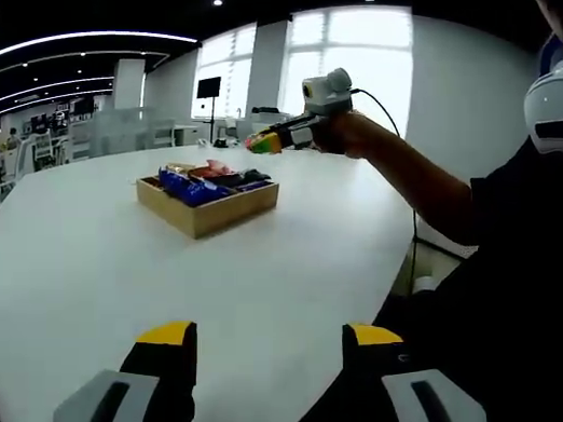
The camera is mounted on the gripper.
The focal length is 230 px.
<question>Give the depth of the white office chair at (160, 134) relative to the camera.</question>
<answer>roughly 112.4 inches</answer>
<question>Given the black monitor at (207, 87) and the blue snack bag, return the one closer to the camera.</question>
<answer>the blue snack bag</answer>
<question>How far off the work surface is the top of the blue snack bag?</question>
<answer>roughly 2.9 inches</answer>
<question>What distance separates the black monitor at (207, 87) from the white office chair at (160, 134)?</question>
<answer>roughly 44.9 inches</answer>
